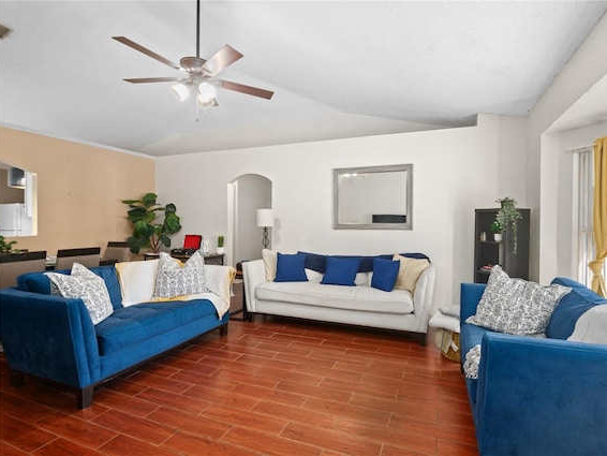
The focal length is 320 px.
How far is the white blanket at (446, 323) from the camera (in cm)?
287.3
